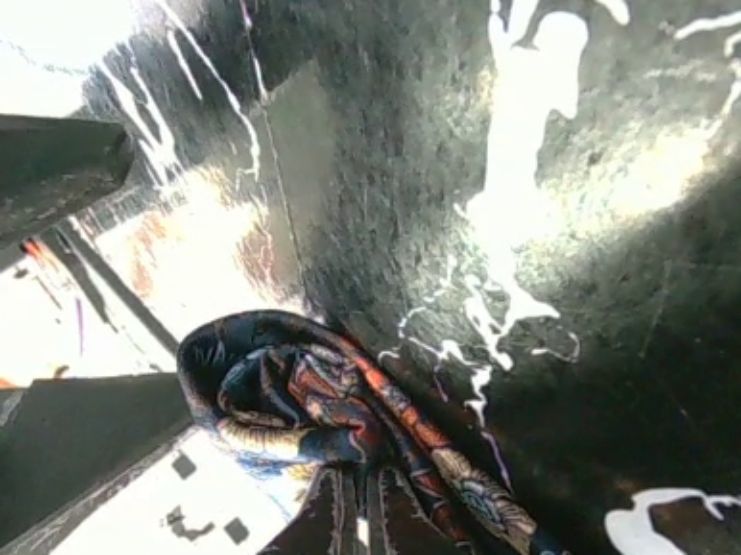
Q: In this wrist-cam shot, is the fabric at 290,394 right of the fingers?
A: no
